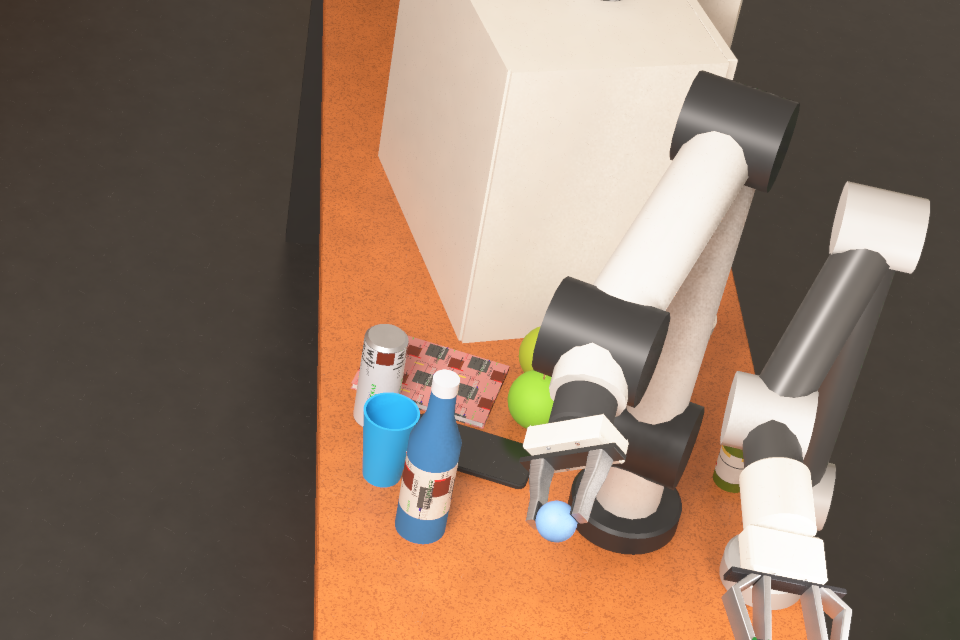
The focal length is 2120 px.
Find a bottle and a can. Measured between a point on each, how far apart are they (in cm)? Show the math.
Bottle: pixel (430, 465), depth ≈ 238.4 cm
Can: pixel (380, 364), depth ≈ 252.8 cm
Difference across the image ≈ 12.7 cm
Depth difference = 252.8 - 238.4 = 14.4 cm
Distance = √(difference across the image² + depth difference²) = √(12.7² + 14.4²) = 19.2 cm
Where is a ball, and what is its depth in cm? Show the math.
Pixel: (555, 521)
Edges: (548, 502), (562, 541)
Size in the image = √((562 - 548)² + (541 - 502)²) = 41 px
Physical size ≈ 4.0 cm
Depth = focal length · physical size / size in the image = 2120 · 4.0 / 41 = 206.8 cm
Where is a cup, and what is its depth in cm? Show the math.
Pixel: (387, 437)
Edges: (390, 486), (391, 393)
Size in the image = √((391 - 390)² + (486 - 393)²) = 93 px
Physical size ≈ 11.1 cm
Depth = focal length · physical size / size in the image = 2120 · 11.1 / 93 = 253.0 cm
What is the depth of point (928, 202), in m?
2.138
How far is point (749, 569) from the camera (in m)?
2.046
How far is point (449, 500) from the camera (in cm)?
244.2
